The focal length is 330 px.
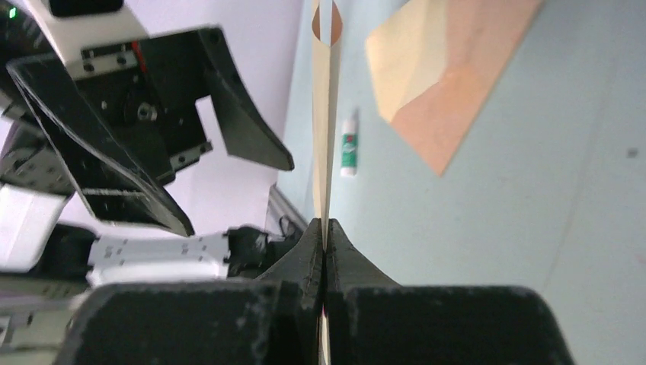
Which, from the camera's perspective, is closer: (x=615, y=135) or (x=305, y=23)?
(x=615, y=135)

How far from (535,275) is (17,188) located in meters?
0.436

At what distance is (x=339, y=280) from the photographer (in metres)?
0.076

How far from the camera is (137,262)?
481 mm

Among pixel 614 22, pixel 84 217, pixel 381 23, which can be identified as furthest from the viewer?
pixel 84 217

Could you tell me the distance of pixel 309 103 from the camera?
0.666 m

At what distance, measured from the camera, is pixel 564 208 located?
213 mm

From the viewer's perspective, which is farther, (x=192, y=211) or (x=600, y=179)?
(x=192, y=211)

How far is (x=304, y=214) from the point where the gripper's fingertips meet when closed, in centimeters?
51.1

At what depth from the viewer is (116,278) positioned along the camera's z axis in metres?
0.468

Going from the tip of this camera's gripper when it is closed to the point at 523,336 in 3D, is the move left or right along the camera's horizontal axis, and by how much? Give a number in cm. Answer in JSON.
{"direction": "right", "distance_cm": 1.9}

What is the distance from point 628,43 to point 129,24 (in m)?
0.310

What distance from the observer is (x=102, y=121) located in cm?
18.5

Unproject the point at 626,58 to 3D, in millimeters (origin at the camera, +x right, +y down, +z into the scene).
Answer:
(174, -73, 188)

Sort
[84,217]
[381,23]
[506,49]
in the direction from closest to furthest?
[506,49], [381,23], [84,217]

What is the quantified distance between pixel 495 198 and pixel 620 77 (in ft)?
0.358

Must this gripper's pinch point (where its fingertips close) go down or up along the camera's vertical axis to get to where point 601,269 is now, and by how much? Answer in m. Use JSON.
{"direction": "down", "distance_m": 0.034}

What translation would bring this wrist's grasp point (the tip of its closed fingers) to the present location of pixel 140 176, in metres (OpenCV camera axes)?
(-0.101, -0.022, 0.029)

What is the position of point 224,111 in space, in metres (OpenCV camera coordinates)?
(-0.078, -0.056, 0.252)

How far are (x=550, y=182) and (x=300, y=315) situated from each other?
0.783 ft

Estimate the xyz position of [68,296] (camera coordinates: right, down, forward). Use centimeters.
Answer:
(-35.2, 15.4, 44.4)

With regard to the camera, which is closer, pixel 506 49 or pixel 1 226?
pixel 506 49

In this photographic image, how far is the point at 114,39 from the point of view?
0.701 feet

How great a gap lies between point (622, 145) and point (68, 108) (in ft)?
1.023

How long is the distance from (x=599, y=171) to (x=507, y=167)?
0.062 metres

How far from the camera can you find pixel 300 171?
69.2cm

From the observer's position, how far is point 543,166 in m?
0.228
